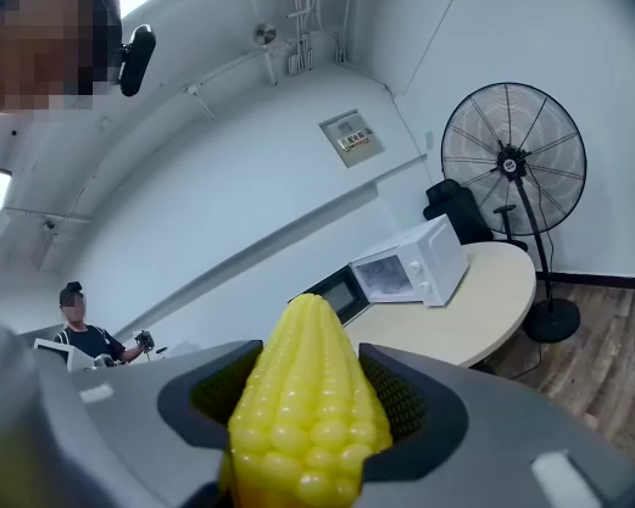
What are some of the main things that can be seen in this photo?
Corn, gripper, microwave, table, fan, people
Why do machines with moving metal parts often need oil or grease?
Oil or grease reduces friction and wear between the moving parts.
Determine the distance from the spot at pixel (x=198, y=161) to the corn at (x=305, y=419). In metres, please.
2.23 meters.
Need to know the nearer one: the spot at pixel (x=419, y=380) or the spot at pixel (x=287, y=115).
The spot at pixel (x=419, y=380).
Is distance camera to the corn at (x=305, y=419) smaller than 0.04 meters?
No.
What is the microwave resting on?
A pale table with a rounded end
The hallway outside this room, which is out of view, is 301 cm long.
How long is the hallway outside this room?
The hallway is 301 cm long.
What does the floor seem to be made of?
Wood or wood-look planks
